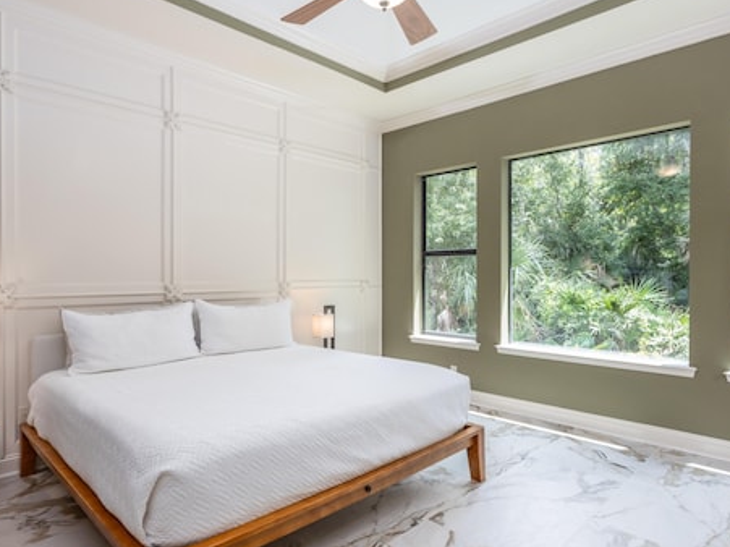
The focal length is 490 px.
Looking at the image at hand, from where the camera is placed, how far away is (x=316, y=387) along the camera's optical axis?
2589 millimetres

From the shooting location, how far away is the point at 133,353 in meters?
3.07

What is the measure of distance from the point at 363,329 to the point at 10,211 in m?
3.22

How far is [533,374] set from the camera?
163 inches

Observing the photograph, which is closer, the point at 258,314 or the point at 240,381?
the point at 240,381

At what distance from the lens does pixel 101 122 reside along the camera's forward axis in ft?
11.2

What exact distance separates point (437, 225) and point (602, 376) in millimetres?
2121

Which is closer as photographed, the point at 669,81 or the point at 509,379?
the point at 669,81

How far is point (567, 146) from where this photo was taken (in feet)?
13.2

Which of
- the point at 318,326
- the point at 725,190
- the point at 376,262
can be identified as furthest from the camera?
the point at 376,262

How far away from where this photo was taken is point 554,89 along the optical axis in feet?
13.3

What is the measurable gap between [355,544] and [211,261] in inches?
100

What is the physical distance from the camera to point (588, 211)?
3994 mm

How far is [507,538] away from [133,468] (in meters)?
1.66

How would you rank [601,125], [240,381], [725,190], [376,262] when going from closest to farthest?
[240,381] < [725,190] < [601,125] < [376,262]

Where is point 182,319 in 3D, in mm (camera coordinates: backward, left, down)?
(-3439, 1281, 327)

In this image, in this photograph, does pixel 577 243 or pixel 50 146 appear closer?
pixel 50 146

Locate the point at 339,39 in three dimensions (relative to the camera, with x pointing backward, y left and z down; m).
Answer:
(-3.88, 0.20, -1.79)

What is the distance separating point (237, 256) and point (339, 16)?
6.49 ft

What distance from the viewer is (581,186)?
404 cm

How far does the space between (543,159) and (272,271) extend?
253 centimetres

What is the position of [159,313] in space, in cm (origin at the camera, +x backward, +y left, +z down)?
(-336, 140, 27)

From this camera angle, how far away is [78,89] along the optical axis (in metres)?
3.30
